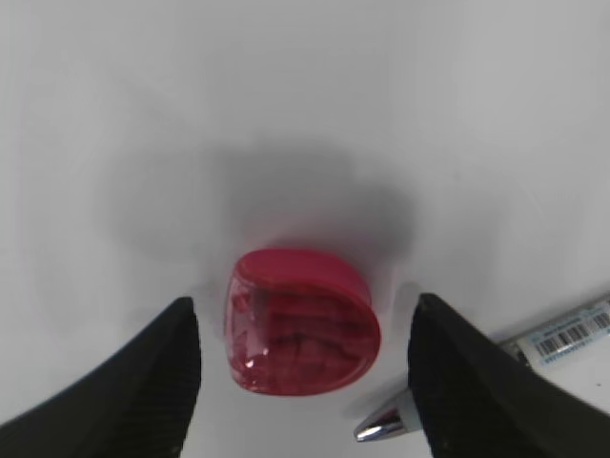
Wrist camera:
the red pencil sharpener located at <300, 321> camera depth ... 12.1 cm
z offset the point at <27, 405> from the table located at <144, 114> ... 3.2 cm
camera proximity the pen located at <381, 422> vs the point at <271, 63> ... The point at <271, 63>
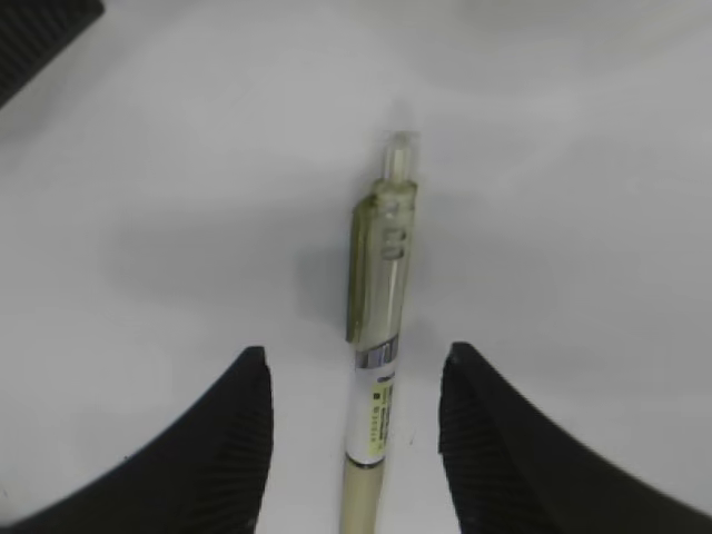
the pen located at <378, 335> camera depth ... 14.6 cm
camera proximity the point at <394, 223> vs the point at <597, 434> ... The point at <394, 223>
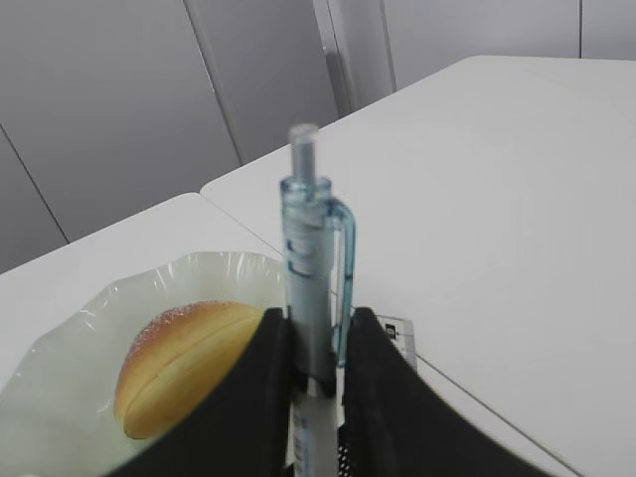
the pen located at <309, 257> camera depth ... 10.1 cm
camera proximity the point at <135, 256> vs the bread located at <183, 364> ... The bread located at <183, 364>
